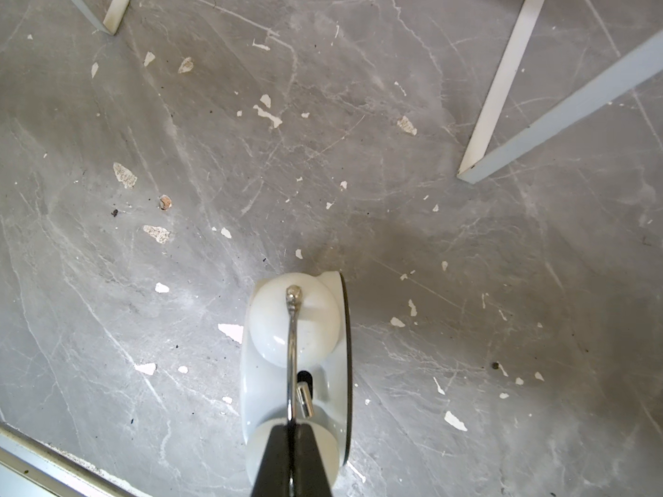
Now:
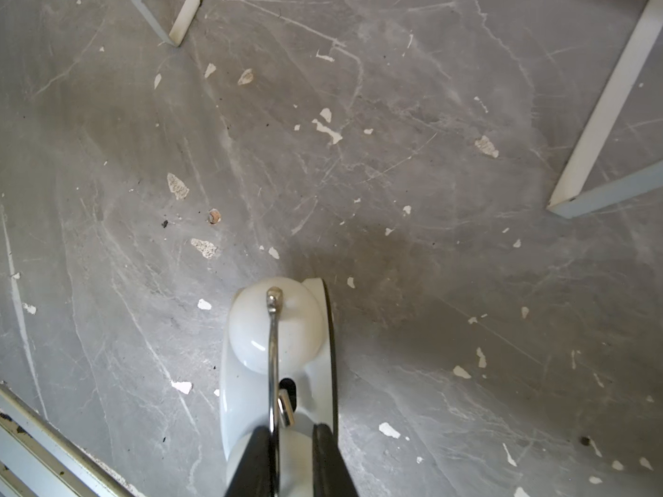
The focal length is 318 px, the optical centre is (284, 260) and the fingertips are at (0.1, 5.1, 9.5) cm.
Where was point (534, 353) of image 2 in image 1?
[454, 299]
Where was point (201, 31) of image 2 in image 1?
[137, 20]
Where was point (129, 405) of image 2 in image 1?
[93, 394]
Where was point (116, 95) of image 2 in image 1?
[51, 85]
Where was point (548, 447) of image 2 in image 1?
[468, 375]
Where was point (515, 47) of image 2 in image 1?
[425, 37]
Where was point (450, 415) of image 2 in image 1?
[390, 360]
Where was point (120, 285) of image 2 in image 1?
[72, 278]
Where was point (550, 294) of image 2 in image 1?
[463, 248]
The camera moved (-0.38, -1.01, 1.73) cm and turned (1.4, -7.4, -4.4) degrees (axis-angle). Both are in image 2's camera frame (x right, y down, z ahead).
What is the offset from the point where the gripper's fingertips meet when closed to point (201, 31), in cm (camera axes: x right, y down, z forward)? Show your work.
Same point in image 1: (137, 20)
Lens distortion: small
Without the rotation = (137, 20) rotated by (-1.4, 7.4, 4.4) degrees = (203, 34)
Parallax in y = 34 − 31 = 3 px, too small to triangulate
Estimated depth ≈ 23.9 cm
Right of the camera ≈ -6.3 cm
Down from the camera ≈ -16.1 cm
Offset = (right, down, depth) − fingertips = (-6.3, -16.1, 23.9) − (0.1, 5.1, 9.5) = (-6.4, -21.2, 14.4) cm
Between the fingers? no
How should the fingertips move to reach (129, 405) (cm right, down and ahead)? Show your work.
Same point in image 1: (93, 394)
Lens distortion: small
Without the rotation = (93, 394) rotated by (-1.4, 7.4, 4.4) degrees = (134, 381)
Parallax in y = 381 − 405 = -24 px
Pixels from centre = 381 − 260 = 121 px
Depth = (focal length × move down − pixels from centre × move ahead) / parallax = (318 × (-1.01) − 121 × 1.73) / (-24) = (-321.18 − 209.33) / (-24) = -530.51 / (-24) = 22.1 cm
Right of the camera ≈ -10.9 cm
Down from the camera ≈ 9.4 cm
Offset = (right, down, depth) − fingertips = (-10.9, 9.4, 22.1) − (0.1, 5.1, 9.5) = (-11.0, 4.3, 12.6) cm
Between the fingers? no
